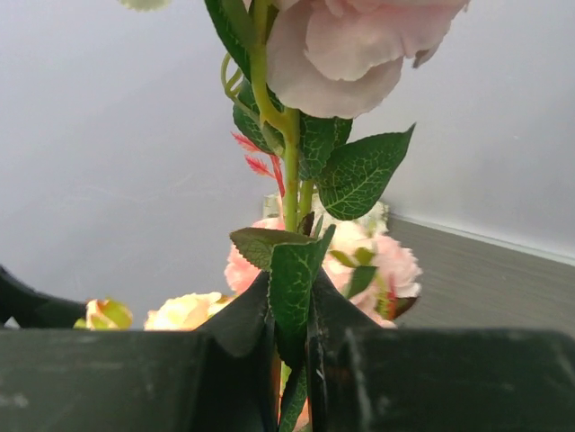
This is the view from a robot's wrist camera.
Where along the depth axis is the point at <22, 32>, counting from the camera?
Somewhere near 57.4 centimetres.
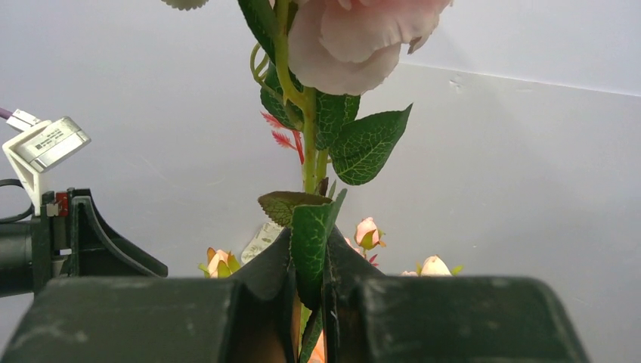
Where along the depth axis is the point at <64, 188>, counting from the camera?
Somewhere near 56.1 centimetres.
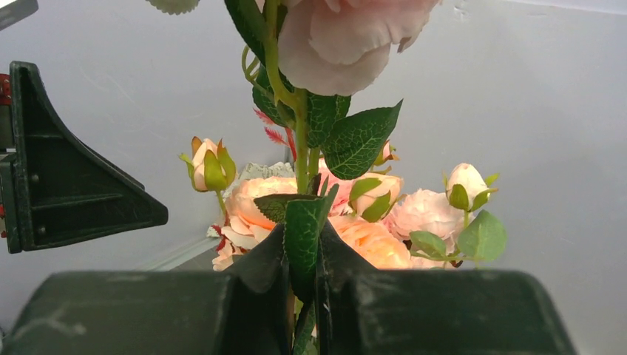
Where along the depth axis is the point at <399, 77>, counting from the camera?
Somewhere near 70.2 centimetres.
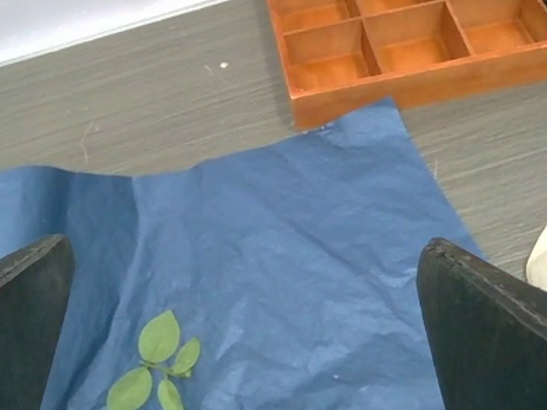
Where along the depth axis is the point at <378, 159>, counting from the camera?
Somewhere near 55.5 centimetres.
